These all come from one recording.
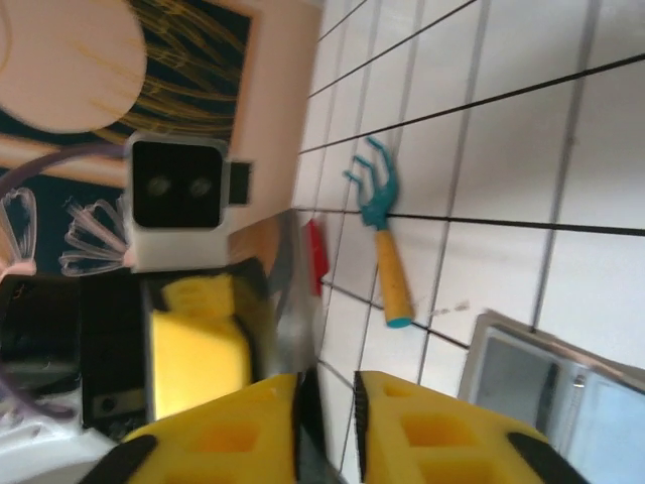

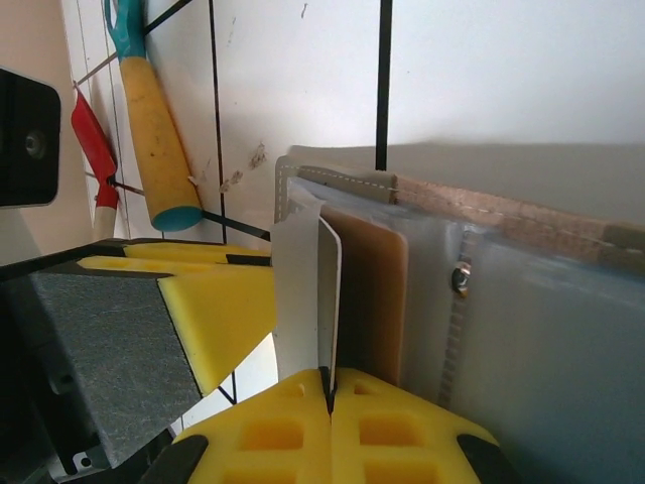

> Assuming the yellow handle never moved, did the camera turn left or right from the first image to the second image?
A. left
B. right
B. right
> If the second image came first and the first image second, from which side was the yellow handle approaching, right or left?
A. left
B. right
A. left
